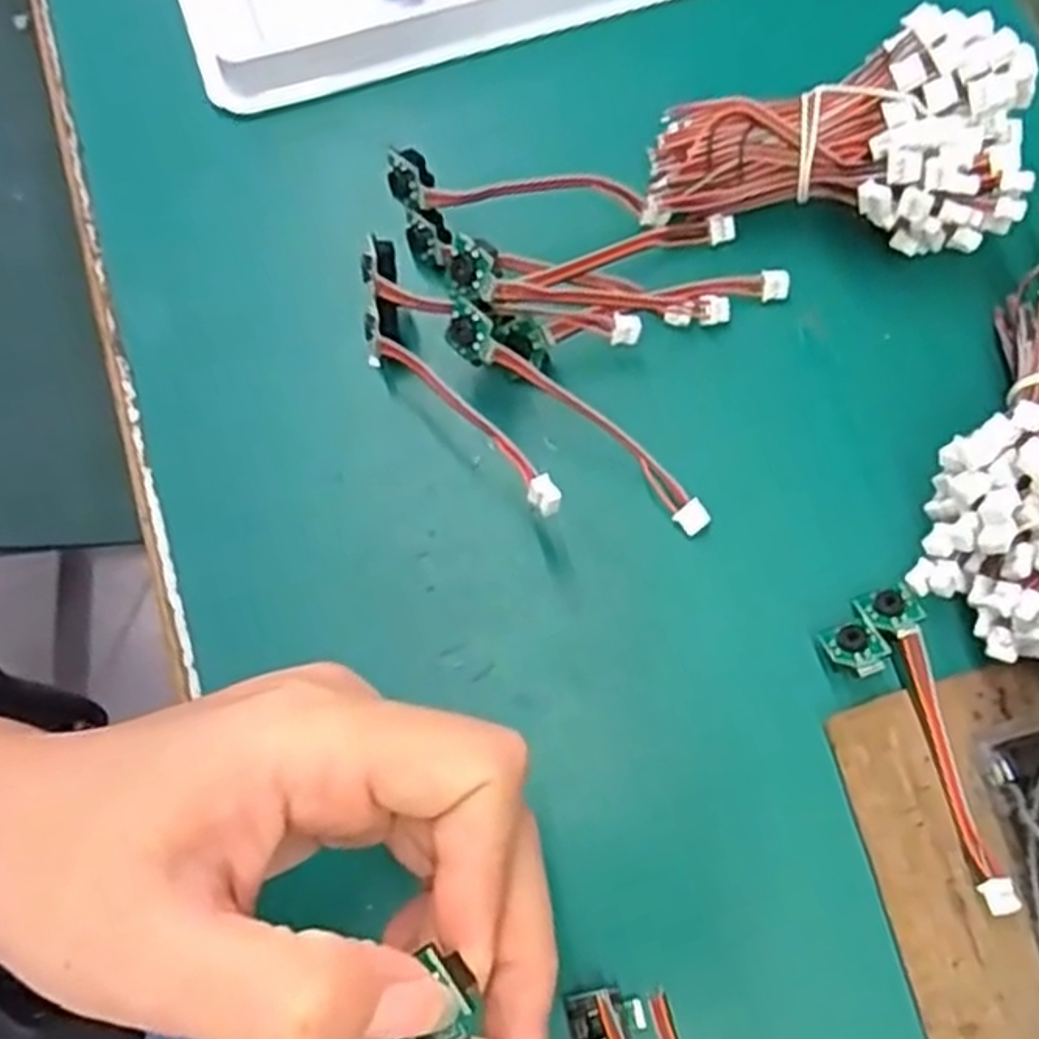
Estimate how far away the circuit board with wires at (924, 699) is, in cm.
25.8
